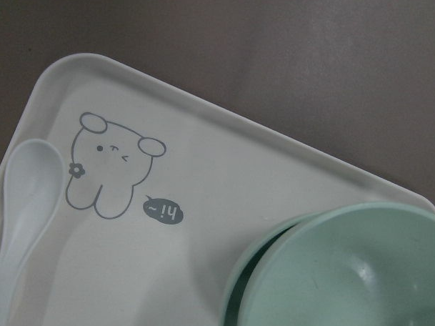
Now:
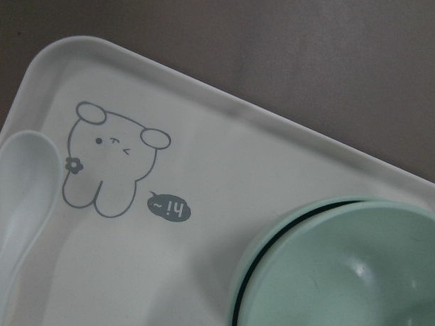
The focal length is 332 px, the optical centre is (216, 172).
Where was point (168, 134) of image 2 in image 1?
[163, 143]
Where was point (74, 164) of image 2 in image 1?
[77, 169]
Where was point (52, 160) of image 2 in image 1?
[56, 166]
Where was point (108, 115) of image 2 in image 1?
[109, 125]
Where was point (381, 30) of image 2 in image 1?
[368, 46]
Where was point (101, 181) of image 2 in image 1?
[101, 185]
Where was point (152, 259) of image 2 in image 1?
[146, 258]
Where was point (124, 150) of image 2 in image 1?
[123, 157]
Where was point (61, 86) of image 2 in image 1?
[67, 98]
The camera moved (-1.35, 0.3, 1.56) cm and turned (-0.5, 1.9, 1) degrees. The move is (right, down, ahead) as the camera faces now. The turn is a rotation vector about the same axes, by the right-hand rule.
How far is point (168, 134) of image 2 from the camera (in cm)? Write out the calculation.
In image 1: (163, 143)
Lens distortion: small
Without the rotation = (163, 143) rotated by (0.5, -1.9, -1) degrees = (151, 141)
Parallax in x = 151 - 168 = -17 px
Pixels from centre = 151 - 216 = -65 px
Depth = (focal length * move right - pixels from centre * move ahead) / parallax = (332 * (-1.35) - (-65) * 1.56) / (-17) = (-448.2 - (-101.4)) / (-17) = -346.8 / (-17) = 20.4 cm
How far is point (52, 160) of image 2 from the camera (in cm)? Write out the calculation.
In image 1: (56, 166)
Lens distortion: small
Without the rotation = (56, 166) rotated by (0.5, -1.9, -1) degrees = (42, 166)
Parallax in x = 42 - 52 = -10 px
Pixels from centre = 42 - 216 = -174 px
Depth = (focal length * move right - pixels from centre * move ahead) / parallax = (332 * (-1.35) - (-174) * 1.56) / (-10) = (-448.2 - (-271.44)) / (-10) = -176.76 / (-10) = 17.7 cm
